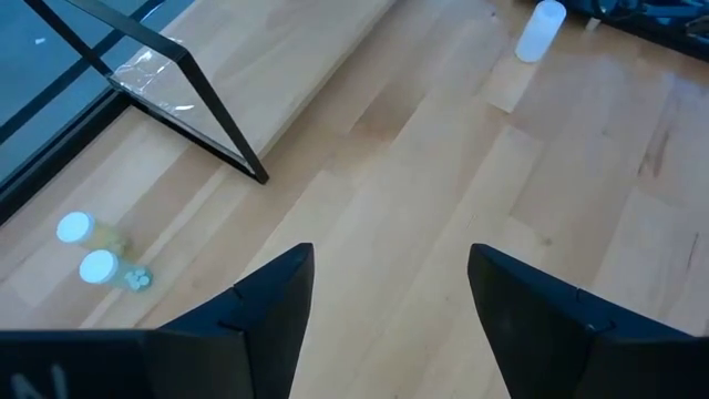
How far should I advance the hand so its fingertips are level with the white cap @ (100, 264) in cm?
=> 15
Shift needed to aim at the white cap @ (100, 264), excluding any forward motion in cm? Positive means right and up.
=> -22, -9
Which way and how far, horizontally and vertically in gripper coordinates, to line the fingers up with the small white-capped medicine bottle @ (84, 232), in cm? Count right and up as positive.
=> -24, -7
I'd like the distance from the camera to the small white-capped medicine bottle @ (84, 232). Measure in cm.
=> 29
